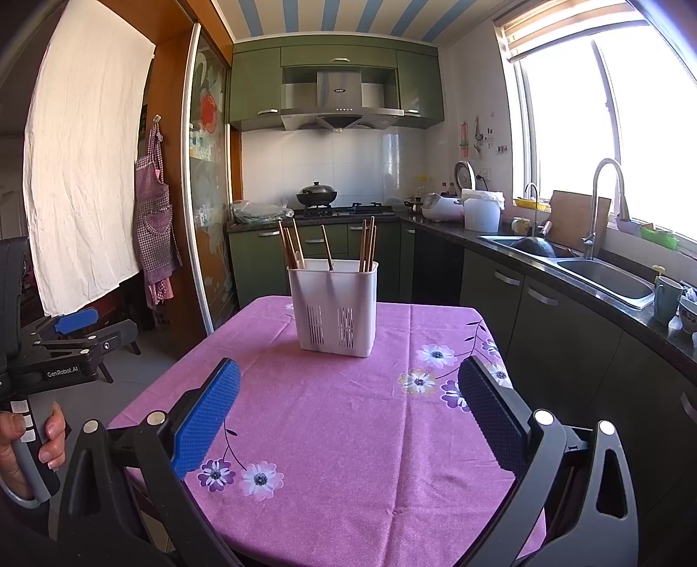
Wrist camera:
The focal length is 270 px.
Could you check which is nearer to the camera, the spot at pixel 272,77 or the spot at pixel 386,198? Use a full sentence. The spot at pixel 272,77 and the spot at pixel 386,198 differ in depth, and the closer of them is the spot at pixel 272,77.
Could you check which is nearer to the camera, the spot at pixel 378,91 or the spot at pixel 272,438? Use a full sentence. The spot at pixel 378,91 and the spot at pixel 272,438 differ in depth, and the closer of them is the spot at pixel 272,438.
Could you check which is nearer to the camera, the spot at pixel 271,203 or the spot at pixel 549,377? Use a full sentence. The spot at pixel 271,203 and the spot at pixel 549,377 differ in depth, and the closer of them is the spot at pixel 549,377.
What depth does the camera see the spot at pixel 383,104 at? Use a full sentence. The range from the camera to the spot at pixel 383,104 is 2.06 m.
Checking: how far is the spot at pixel 272,77 from the spot at pixel 271,203? Use a full sentence. Taking depth into account, the spot at pixel 272,77 and the spot at pixel 271,203 are 1.13 m apart.
